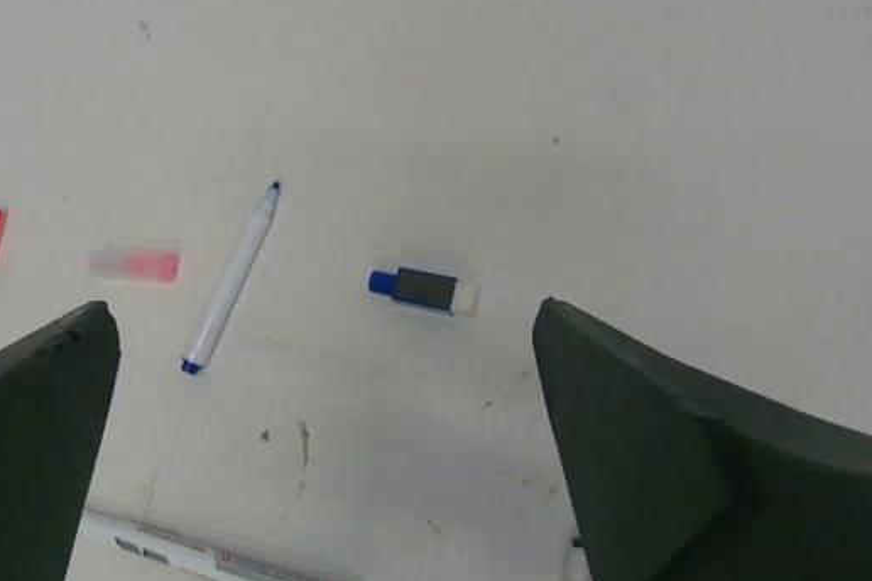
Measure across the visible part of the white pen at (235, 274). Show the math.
Real span ≈ 8.7 cm
Endpoints: (188, 374), (279, 183)
Apparent span = sqrt((279 - 188)^2 + (374 - 183)^2) = 212 px
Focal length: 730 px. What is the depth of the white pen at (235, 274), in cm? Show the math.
Depth = focal length * real span / apparent span = 730 * 8.7 / 212 = 30.0 cm
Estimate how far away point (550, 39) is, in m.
0.295
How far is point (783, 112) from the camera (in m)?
0.259
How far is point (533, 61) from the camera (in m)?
0.294
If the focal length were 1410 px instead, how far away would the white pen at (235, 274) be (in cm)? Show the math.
Depth = focal length * real span / apparent span = 1410 * 8.7 / 212 = 57.9 cm
